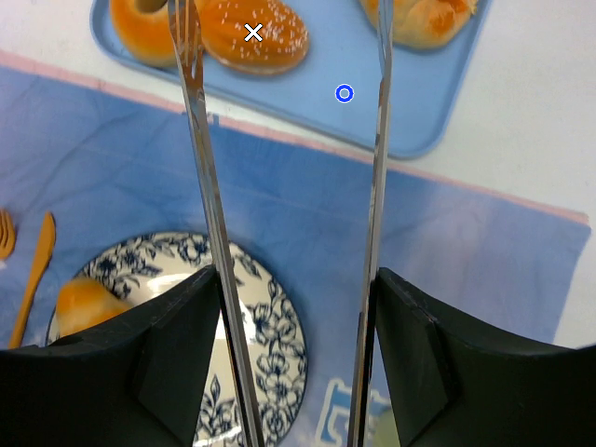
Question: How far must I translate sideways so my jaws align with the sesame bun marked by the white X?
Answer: 3.0 cm to the left.

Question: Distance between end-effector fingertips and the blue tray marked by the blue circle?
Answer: 20.8 cm.

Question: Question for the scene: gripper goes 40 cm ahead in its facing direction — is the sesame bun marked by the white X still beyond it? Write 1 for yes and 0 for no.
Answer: 0

